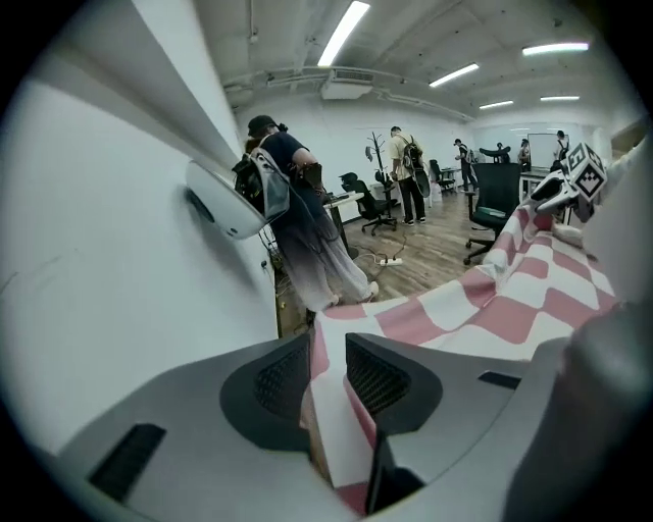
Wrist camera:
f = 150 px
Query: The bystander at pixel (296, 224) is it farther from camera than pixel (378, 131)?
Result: no
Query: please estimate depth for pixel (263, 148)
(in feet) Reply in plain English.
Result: Somewhere near 2.2 feet.
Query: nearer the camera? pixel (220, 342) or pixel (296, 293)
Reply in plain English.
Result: I'd say pixel (220, 342).
